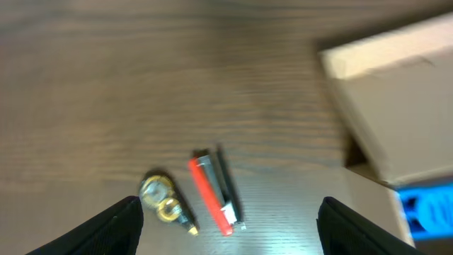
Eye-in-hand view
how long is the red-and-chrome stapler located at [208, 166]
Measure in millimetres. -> 110mm
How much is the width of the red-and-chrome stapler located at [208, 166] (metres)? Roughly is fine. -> 0.04m
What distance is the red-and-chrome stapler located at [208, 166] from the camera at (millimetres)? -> 287mm
